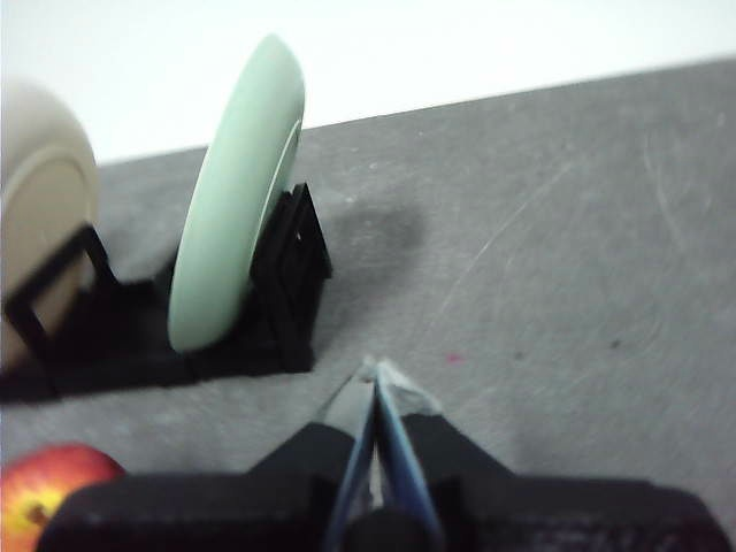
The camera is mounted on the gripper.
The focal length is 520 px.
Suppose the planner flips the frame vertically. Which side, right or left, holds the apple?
Left.
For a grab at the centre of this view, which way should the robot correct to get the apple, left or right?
Left.
